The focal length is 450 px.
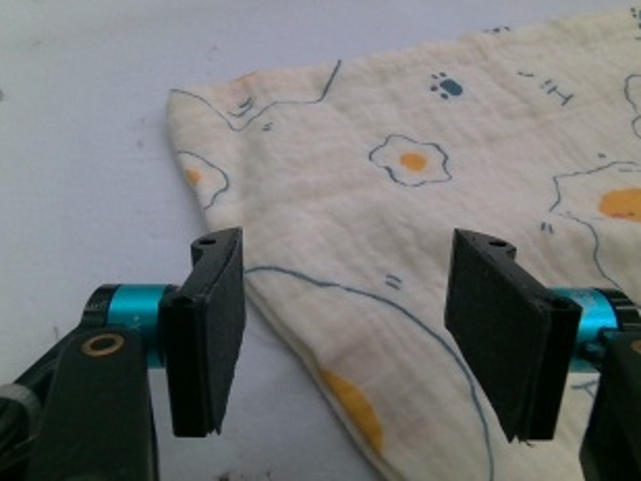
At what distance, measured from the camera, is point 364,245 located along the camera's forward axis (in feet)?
0.48

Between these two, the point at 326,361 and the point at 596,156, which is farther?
the point at 596,156

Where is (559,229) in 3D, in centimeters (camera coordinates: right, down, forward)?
(8.2, -0.4, 15.8)

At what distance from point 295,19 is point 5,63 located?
126mm

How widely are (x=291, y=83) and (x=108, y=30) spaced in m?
0.09

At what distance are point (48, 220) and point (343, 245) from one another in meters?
0.09

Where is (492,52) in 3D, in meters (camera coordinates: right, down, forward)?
(0.084, -0.092, 0.223)

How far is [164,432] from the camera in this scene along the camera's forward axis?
10.6 centimetres

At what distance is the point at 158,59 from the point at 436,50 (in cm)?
12.8

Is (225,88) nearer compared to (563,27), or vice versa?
(225,88)

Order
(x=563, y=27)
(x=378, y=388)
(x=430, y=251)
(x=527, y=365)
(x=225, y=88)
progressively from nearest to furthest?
(x=527, y=365)
(x=378, y=388)
(x=430, y=251)
(x=225, y=88)
(x=563, y=27)

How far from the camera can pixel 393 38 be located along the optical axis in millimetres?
219

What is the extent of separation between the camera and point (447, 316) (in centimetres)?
10.6

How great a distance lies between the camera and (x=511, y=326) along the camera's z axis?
0.251 feet

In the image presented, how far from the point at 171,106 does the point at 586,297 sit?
152mm

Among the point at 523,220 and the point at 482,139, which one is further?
the point at 482,139

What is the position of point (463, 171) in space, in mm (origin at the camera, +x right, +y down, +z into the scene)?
(54, -26, 174)

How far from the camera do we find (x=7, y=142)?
0.15 meters

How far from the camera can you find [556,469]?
0.375ft

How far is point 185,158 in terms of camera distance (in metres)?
0.16

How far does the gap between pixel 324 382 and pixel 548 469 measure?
0.198 ft

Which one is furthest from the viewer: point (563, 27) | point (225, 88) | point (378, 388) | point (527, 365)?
point (563, 27)

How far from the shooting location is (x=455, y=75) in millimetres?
208
